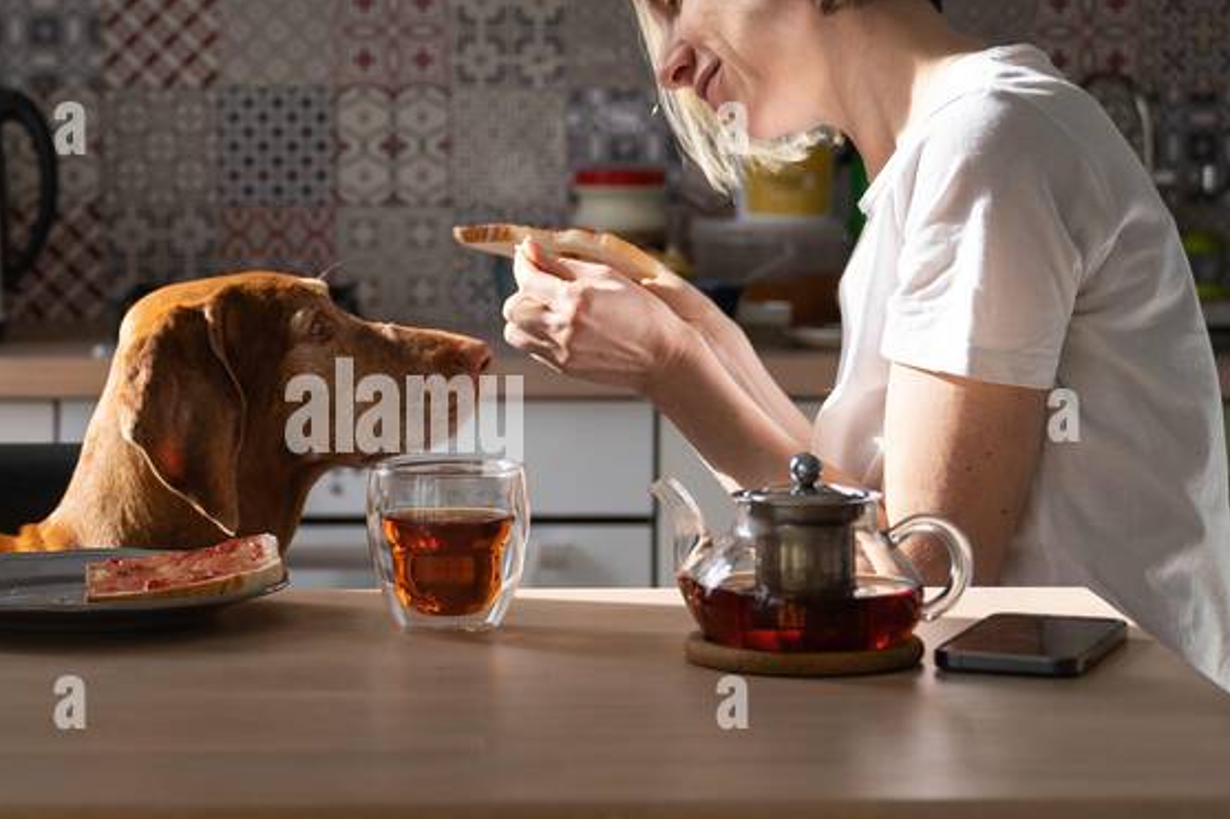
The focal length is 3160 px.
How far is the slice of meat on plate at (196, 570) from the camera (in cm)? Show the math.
Edges: (83, 587), (283, 564)
Actual size ≈ 11.1 cm
Size in pixels = √((283 − 83)² + (587 − 564)²) = 201 px
Depth = focal length × actual size / size in pixels = 3160 × 11.1 / 201 = 174.5 cm
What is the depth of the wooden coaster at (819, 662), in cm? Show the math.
Edges: (686, 658), (925, 658)
Actual size ≈ 11.9 cm
Size in pixels = 925 − 686 = 239 px
Depth = focal length × actual size / size in pixels = 3160 × 11.9 / 239 = 157.3 cm
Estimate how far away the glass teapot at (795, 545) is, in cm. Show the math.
Edges: (677, 564), (973, 564)
Actual size ≈ 14.8 cm
Size in pixels = 973 − 677 = 296 px
Depth = focal length × actual size / size in pixels = 3160 × 14.8 / 296 = 158.0 cm
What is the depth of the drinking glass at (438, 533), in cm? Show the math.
Edges: (448, 455), (448, 631)
Actual size ≈ 9.5 cm
Size in pixels = 631 − 455 = 176 px
Depth = focal length × actual size / size in pixels = 3160 × 9.5 / 176 = 170.6 cm
